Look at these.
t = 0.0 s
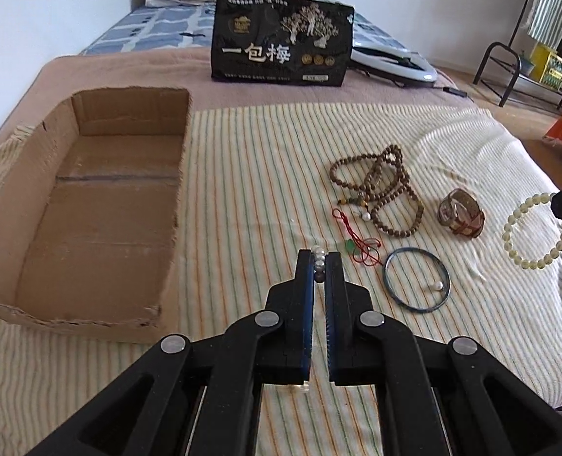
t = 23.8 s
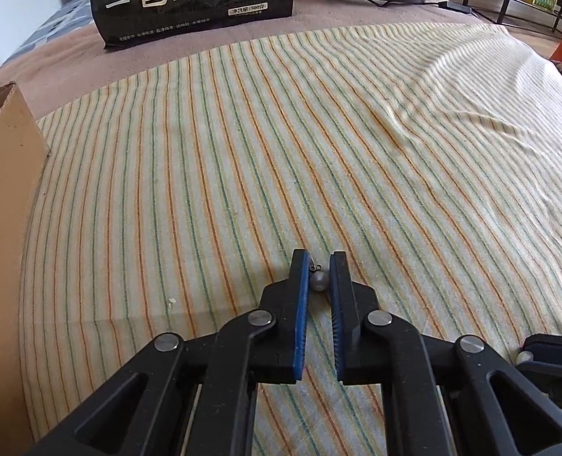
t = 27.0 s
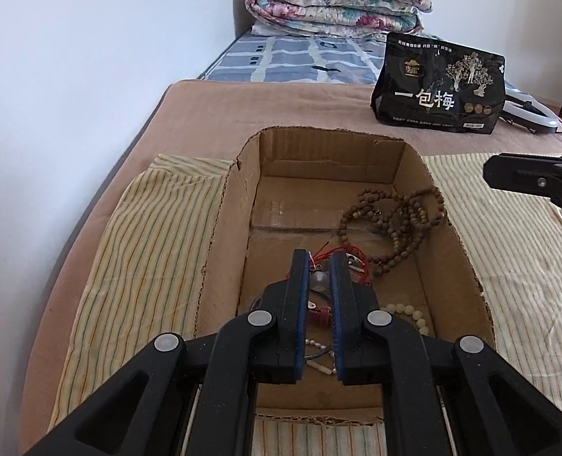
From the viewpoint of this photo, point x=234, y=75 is 63.5 centimeters away.
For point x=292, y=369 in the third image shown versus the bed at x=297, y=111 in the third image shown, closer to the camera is point x=292, y=369 in the third image shown.
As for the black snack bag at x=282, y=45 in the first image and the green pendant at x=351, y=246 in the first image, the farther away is the black snack bag.
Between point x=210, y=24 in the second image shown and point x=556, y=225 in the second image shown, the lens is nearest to point x=556, y=225 in the second image shown.
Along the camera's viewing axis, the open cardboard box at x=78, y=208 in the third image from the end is 24.7 centimeters out.
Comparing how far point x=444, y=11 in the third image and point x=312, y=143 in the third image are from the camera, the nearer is point x=312, y=143 in the third image.
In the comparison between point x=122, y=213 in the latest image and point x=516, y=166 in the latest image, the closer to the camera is point x=516, y=166 in the latest image.
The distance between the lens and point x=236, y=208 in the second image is 14.4 centimeters.
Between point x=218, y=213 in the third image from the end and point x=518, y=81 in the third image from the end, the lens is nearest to point x=218, y=213 in the third image from the end.
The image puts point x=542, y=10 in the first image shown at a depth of 94.3 centimeters.
